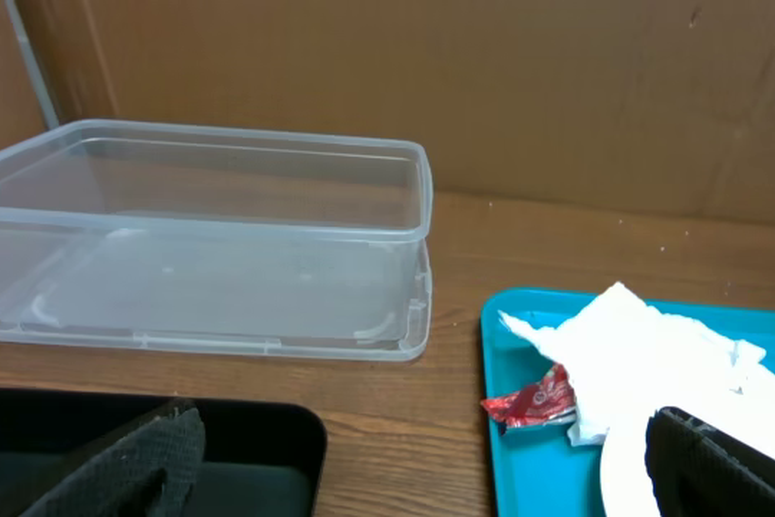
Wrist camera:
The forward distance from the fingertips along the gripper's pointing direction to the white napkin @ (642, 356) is 19.8 cm.
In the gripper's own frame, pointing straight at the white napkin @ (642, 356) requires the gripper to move down.
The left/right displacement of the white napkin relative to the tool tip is 15.3 cm to the right.
